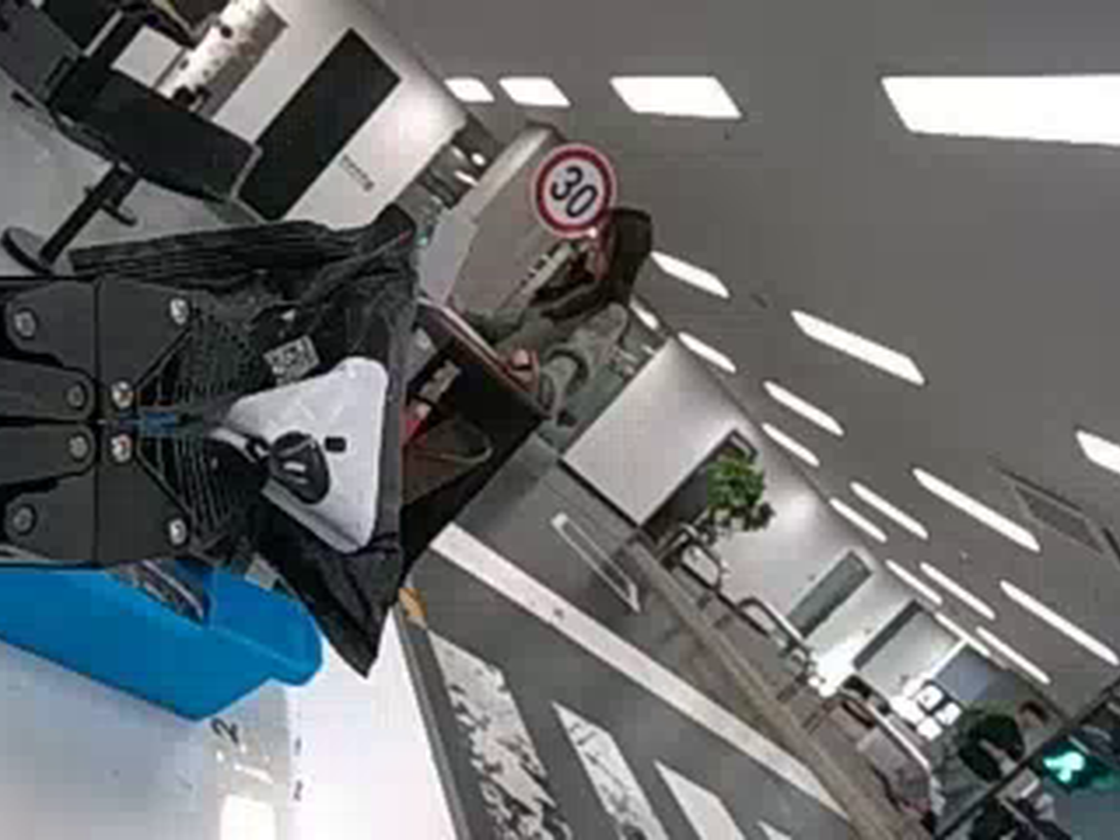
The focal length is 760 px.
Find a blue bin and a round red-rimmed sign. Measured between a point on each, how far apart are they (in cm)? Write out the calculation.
Blue bin: at (71, 617), depth: about 37.7 cm
Round red-rimmed sign: at (575, 173), depth: about 372.9 cm
Gap in the image plane: about 141.2 cm
Depth gap = 372.9 - 37.7 = 335.2 cm
Total distance = sqrt(gap in the image plane^2 + depth gap^2) = sqrt(141.2^2 + 335.2^2) = 363.7 cm
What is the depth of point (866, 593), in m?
6.461
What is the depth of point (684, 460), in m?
6.677
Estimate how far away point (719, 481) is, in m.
6.639
